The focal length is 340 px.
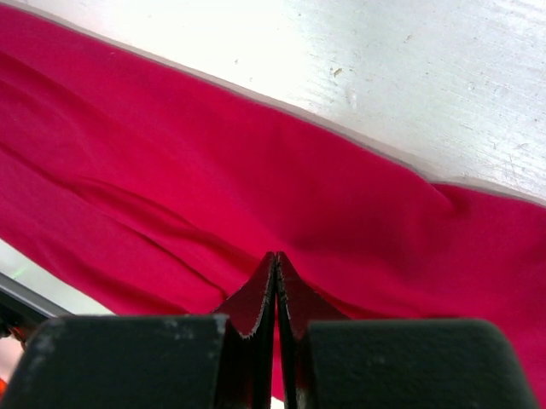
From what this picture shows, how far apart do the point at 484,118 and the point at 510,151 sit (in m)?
0.016

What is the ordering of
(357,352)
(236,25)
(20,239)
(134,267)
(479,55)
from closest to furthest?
1. (357,352)
2. (479,55)
3. (236,25)
4. (134,267)
5. (20,239)

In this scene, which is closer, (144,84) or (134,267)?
(144,84)

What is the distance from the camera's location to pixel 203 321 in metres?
0.034

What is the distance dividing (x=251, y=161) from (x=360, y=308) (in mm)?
93

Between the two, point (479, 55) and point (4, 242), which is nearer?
point (479, 55)

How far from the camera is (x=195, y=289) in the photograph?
22.4 cm

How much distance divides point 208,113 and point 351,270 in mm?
99

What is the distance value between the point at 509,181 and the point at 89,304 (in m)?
0.340

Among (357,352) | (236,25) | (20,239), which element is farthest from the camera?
(20,239)

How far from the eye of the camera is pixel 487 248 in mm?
136

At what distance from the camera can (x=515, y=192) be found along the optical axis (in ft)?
0.413

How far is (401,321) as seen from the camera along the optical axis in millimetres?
34

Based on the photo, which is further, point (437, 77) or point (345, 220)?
point (345, 220)

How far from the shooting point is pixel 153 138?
0.554 ft

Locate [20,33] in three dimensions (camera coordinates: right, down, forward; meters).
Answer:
(-0.128, -0.088, 0.165)

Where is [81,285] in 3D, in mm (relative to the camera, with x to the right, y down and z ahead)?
(-159, 61, 267)

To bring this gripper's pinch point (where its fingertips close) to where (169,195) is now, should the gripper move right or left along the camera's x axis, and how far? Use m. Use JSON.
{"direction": "left", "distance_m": 0.061}

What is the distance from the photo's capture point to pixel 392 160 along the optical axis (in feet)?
0.448

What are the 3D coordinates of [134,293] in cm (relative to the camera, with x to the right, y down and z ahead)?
(-11.1, 6.4, 25.5)

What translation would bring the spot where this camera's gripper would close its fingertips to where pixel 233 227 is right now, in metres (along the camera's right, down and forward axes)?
(-0.024, -0.008, 0.034)

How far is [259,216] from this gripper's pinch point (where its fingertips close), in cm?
2.5

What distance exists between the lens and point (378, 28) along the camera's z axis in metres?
0.114

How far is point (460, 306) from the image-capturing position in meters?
0.153

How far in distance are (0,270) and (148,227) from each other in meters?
0.264

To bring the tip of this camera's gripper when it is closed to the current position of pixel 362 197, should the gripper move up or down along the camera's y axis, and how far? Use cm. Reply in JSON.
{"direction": "up", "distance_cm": 2.3}

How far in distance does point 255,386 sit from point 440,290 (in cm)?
12.0
